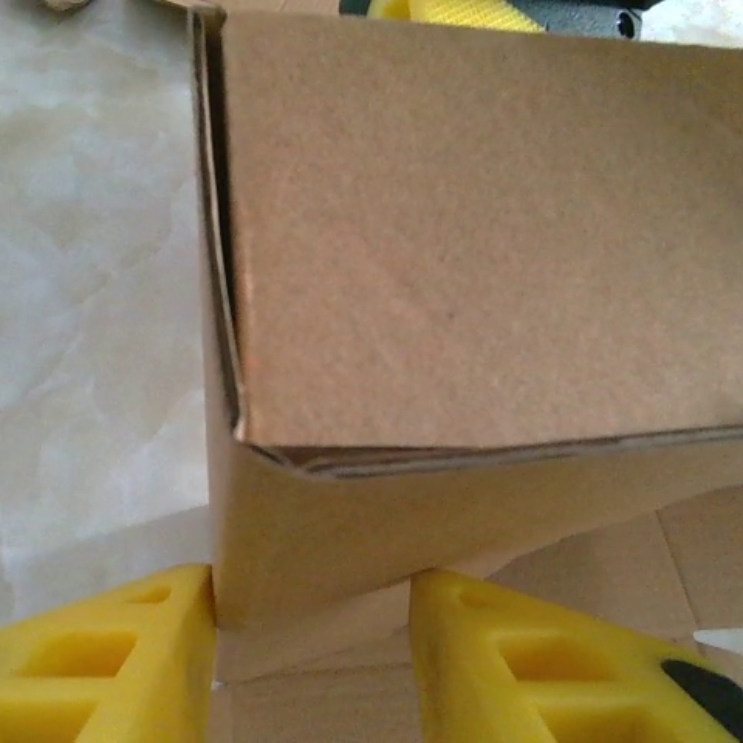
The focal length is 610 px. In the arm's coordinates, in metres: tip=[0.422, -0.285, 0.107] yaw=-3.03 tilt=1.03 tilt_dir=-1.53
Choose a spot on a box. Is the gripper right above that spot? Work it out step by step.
Box: at (513, 262)
Where the gripper would land: (316, 598)
Gap right in the image ≈ 0.013 m
Gap up in the image ≈ 0.021 m
Image right, in the arm's axes = (cos(yaw), sin(yaw)) = (cos(-3.03), sin(-3.03)) = (-0.994, -0.111)
Image up, in the arm's axes = (-sin(yaw), cos(yaw)) = (0.111, -0.994)
Move = gap right * image right + gap up * image up = 0.013 * (-0.994, -0.111) + 0.021 * (0.111, -0.994) = (-0.011, -0.022) m
New position = tip + move = (0.422, -0.285) + (-0.011, -0.022) = (0.411, -0.307) m
Length of the move = sqrt((-0.011)^2 + (-0.022)^2) = 0.025 m
Lined up (within 0.02 m)? 0.025 >= 0.02, so no
